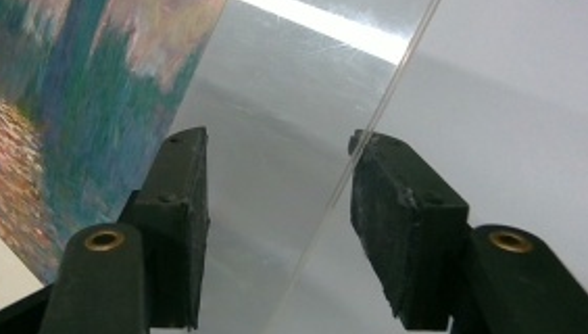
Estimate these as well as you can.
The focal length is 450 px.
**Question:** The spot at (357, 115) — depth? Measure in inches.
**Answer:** 3.5 in.

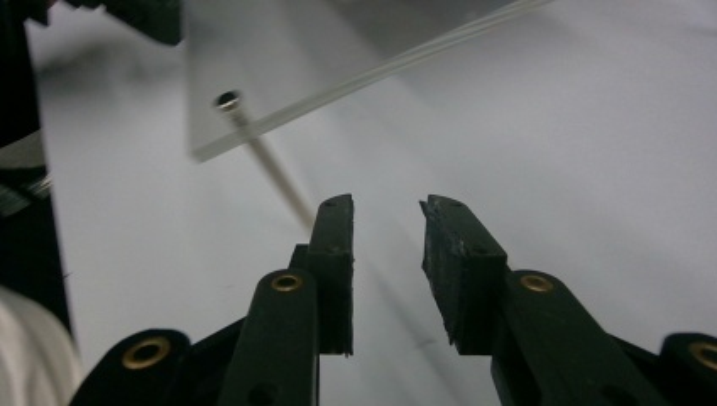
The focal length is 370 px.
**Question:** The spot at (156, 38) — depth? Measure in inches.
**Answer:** 8.5 in.

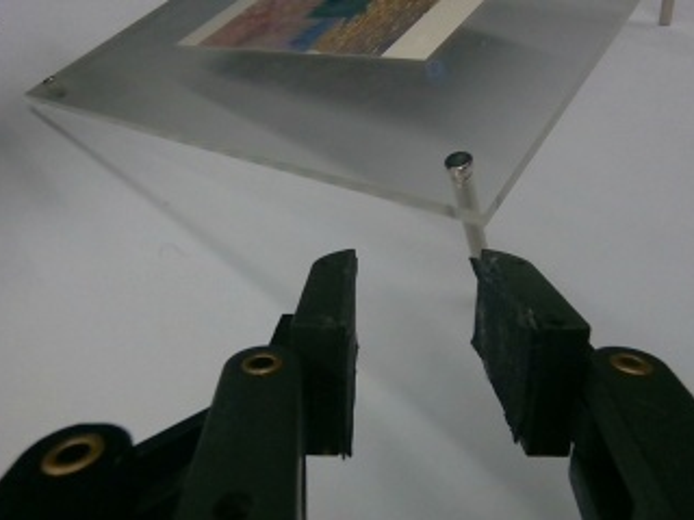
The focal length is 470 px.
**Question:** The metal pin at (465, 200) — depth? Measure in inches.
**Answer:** 8.2 in.

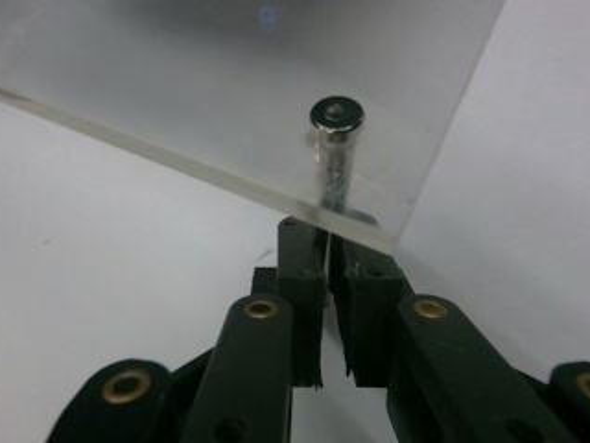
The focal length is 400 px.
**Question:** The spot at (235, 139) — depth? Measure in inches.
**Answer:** 5.4 in.

